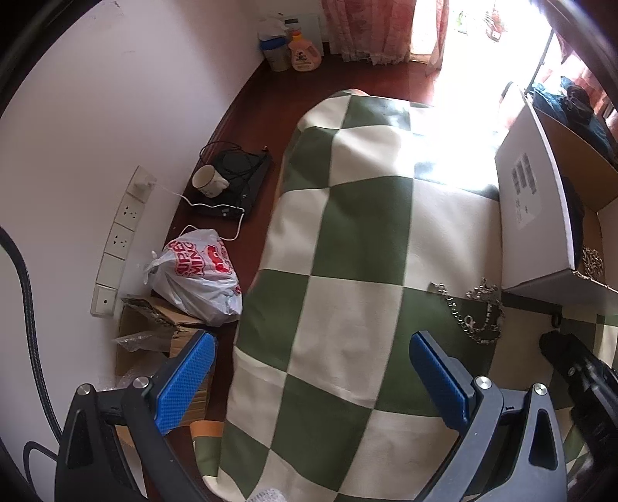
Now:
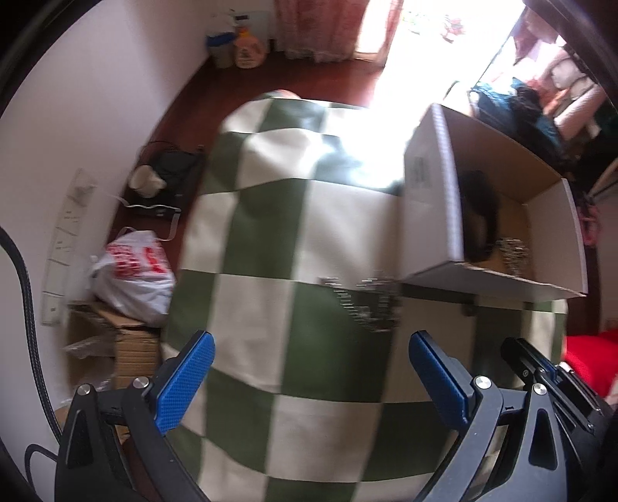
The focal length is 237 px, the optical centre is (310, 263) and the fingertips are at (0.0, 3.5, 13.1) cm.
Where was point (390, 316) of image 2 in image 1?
[493, 326]
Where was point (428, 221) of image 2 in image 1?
[538, 228]
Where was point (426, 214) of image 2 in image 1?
[535, 220]
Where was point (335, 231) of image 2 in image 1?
[443, 234]
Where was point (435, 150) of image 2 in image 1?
[542, 155]
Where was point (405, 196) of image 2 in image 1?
[502, 201]
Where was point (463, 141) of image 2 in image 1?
[555, 146]
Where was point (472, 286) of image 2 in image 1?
[568, 297]
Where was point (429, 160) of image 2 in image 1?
[531, 165]
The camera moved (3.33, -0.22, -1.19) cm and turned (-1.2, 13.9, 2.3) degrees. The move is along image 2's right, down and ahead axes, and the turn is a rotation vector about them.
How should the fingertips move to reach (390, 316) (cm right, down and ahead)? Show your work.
Match in image 1: (493, 326)
Lens distortion: too large to triangulate
Depth ~ 15.7 cm
Right of the camera ~ 5.6 cm
Down from the camera ~ 3.7 cm
From the fingertips = (right, down, depth) - fingertips = (5.6, 3.7, 15.7) - (0.0, 3.5, 13.1) = (5.6, 0.2, 2.6) cm
Between the fingers? no
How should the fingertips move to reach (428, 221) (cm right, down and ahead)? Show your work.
Match in image 1: (538, 228)
Lens distortion: too large to triangulate
Depth ~ 12.3 cm
Right of the camera ~ 6.8 cm
Down from the camera ~ -2.4 cm
From the fingertips = (right, down, depth) - fingertips = (6.8, -2.4, 12.3) - (0.0, 3.5, 13.1) = (6.8, -5.9, -0.8) cm
Between the fingers? no
